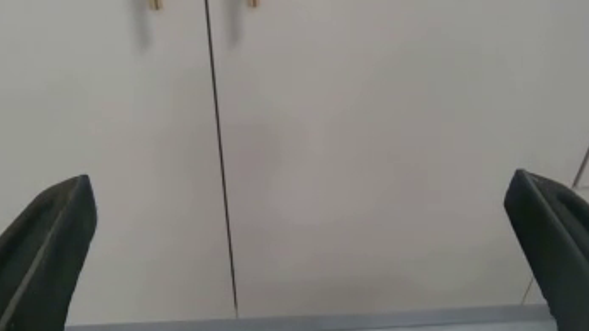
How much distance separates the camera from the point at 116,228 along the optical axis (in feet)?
2.21

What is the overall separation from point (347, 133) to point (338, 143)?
0.050 ft

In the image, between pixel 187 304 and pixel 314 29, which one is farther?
pixel 187 304

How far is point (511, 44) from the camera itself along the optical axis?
1.839ft

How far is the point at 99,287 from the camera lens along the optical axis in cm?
73.8

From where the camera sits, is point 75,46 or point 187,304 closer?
point 75,46

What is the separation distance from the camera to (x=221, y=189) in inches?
25.38

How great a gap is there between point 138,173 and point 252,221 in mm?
149

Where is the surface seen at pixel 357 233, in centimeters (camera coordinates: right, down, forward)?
(7.9, 8.7, 70.5)

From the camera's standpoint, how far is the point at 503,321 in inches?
35.02

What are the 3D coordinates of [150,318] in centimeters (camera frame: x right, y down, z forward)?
(-21.1, 22.3, 78.6)

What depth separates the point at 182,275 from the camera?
73.2cm

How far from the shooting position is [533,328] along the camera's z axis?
89.1cm

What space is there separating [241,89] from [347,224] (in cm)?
22.9

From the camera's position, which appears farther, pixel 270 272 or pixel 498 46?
pixel 270 272

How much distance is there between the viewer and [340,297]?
0.78 metres

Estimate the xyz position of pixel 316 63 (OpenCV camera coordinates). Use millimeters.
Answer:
(21, -98, 557)

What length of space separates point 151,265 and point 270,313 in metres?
0.19

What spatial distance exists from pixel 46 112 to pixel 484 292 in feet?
2.04

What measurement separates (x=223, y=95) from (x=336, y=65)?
118 millimetres

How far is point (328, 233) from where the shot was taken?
702mm
